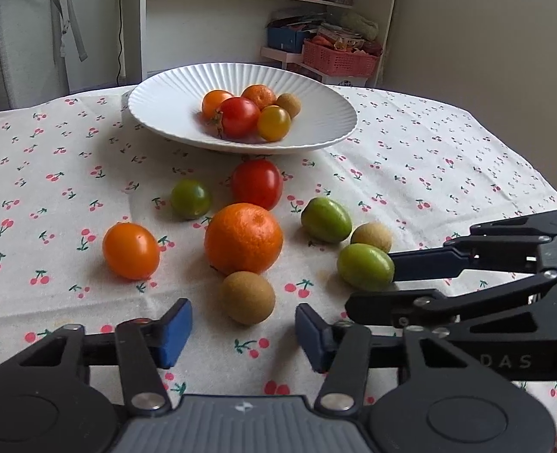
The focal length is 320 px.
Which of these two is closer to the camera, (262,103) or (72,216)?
(72,216)

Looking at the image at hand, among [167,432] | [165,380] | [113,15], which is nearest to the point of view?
[167,432]

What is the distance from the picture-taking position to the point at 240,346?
14.9 cm

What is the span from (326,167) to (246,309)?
0.555ft

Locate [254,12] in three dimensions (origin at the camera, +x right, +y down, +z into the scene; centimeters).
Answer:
(-7.8, -93.5, 117.2)

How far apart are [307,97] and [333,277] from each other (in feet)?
0.704

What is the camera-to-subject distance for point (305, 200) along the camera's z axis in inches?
9.53

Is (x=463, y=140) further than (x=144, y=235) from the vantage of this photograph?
Yes

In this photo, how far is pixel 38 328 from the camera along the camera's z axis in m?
0.129

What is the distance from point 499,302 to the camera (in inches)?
4.05

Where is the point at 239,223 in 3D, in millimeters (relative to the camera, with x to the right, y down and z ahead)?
(-20, -1, 164)

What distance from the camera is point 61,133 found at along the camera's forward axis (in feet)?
0.880

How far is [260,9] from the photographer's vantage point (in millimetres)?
1177

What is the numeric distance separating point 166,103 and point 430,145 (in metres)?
0.320

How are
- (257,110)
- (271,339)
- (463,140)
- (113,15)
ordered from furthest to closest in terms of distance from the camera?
(113,15)
(463,140)
(257,110)
(271,339)

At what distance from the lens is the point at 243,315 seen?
5.88 inches

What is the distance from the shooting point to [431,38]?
99.6cm

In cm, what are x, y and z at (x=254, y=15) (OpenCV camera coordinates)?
(-7.9, -92.5, 118.6)

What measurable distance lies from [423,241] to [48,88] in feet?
2.309

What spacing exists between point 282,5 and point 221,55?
37.4 centimetres

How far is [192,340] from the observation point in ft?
0.483

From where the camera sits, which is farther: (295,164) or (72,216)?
(295,164)

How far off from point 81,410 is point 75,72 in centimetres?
126.3
